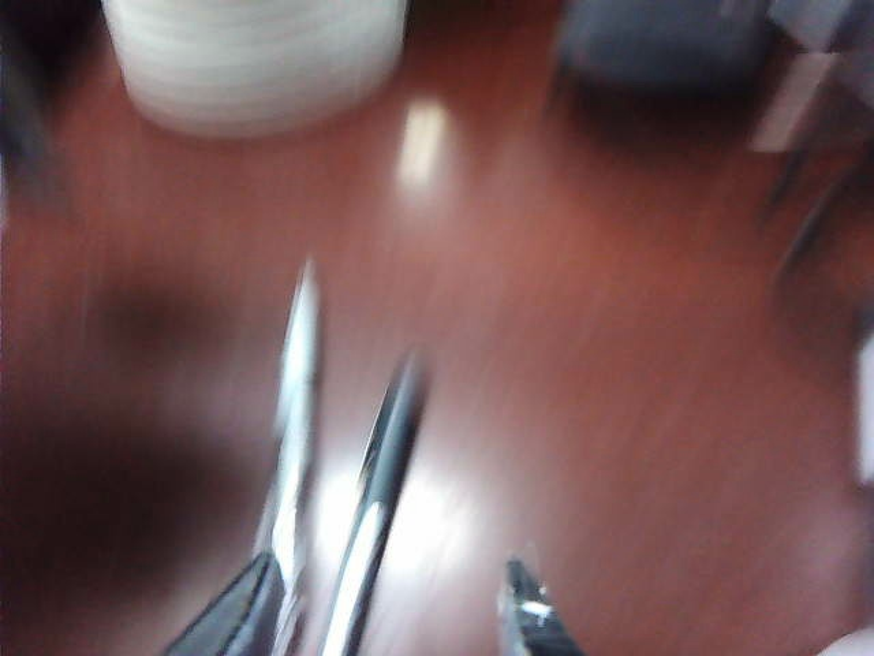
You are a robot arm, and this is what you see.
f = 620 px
left or right from the fingertips to the big white ribbed cone at [253, 56]:
left
claw tip to the black pen at [389, 453] distance (m):
0.130
the big white ribbed cone at [253, 56] forward offset from the fingertips along the gripper's pointing direction (m):
0.271
